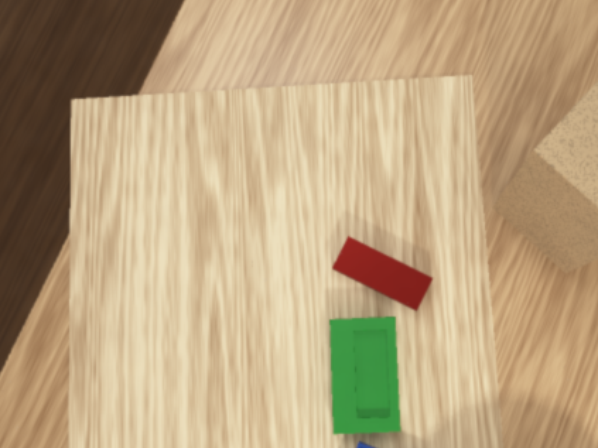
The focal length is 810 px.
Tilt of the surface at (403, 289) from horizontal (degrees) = 0 deg
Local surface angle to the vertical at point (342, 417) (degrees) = 90 deg
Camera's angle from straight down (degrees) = 11 deg
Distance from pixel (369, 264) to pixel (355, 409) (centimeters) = 13 cm
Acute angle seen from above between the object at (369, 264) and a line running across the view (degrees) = 28 deg
